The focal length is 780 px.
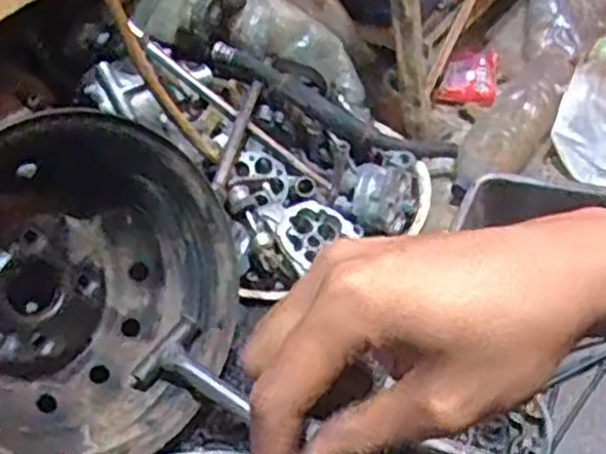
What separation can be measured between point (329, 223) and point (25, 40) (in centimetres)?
44.7

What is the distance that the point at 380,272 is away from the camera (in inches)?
10.32

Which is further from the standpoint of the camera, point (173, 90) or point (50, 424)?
point (173, 90)

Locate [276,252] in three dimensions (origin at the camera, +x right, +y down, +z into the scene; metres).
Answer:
(-0.032, 0.031, 0.960)

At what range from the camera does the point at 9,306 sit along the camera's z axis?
0.84 meters

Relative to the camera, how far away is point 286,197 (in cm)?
107.2

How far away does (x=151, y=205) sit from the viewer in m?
0.89

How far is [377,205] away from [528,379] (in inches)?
28.54

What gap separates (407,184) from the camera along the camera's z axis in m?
1.04

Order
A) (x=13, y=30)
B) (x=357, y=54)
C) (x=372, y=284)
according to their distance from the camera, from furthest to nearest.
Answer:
(x=357, y=54) > (x=13, y=30) > (x=372, y=284)

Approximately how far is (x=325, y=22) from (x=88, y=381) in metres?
0.59

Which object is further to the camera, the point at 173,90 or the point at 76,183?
the point at 173,90

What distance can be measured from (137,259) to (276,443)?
696mm

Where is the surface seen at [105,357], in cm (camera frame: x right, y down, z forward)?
(-22.6, 15.0, 92.1)

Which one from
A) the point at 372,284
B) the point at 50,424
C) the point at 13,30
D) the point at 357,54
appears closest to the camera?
the point at 372,284

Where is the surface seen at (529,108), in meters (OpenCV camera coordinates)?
(0.336, -0.176, 1.140)

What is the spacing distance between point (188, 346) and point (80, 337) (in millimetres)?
122

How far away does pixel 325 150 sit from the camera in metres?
1.11

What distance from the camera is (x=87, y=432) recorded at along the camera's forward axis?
823mm

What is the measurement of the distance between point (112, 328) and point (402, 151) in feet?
1.47

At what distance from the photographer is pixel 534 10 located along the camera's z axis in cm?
135.2

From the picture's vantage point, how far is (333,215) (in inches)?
39.05

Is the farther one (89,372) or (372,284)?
(89,372)
